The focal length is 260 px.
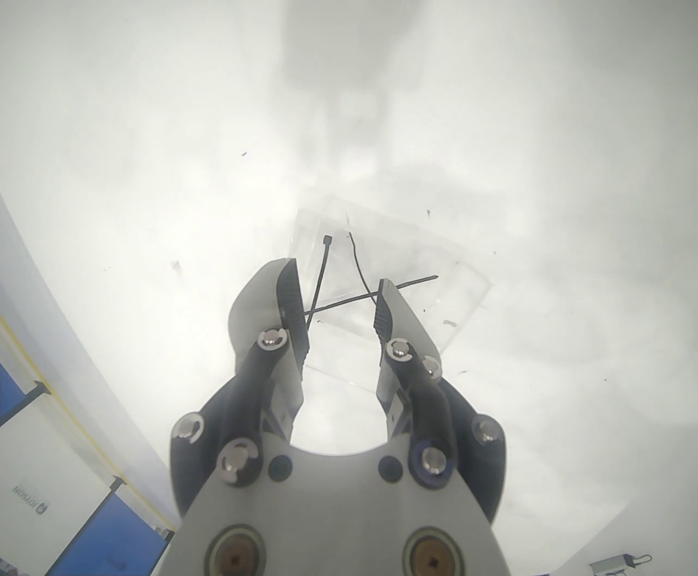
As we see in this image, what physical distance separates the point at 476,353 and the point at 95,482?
13.322 feet

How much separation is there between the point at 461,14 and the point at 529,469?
0.342 meters

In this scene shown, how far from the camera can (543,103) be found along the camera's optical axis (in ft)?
0.371

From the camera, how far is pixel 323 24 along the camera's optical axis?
0.117 metres

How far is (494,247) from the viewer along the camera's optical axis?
5.87 inches

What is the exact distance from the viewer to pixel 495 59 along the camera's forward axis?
11.0cm

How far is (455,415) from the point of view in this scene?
75mm

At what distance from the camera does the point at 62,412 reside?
224.7 centimetres

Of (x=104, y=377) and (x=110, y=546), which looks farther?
(x=110, y=546)

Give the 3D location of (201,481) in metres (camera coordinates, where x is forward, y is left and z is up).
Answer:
(0.062, 0.034, -0.048)

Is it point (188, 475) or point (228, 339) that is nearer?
point (188, 475)

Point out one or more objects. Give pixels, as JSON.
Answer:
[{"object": "clear box", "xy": [450, 305]}]

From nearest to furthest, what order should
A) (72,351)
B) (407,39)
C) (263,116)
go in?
(407,39) → (263,116) → (72,351)

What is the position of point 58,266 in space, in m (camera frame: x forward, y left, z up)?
(0.231, 0.268, 0.020)

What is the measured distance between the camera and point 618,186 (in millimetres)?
121

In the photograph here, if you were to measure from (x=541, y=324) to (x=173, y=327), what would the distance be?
0.297 metres

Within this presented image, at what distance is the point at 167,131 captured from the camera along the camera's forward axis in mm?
156

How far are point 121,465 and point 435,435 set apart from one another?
12.331 ft
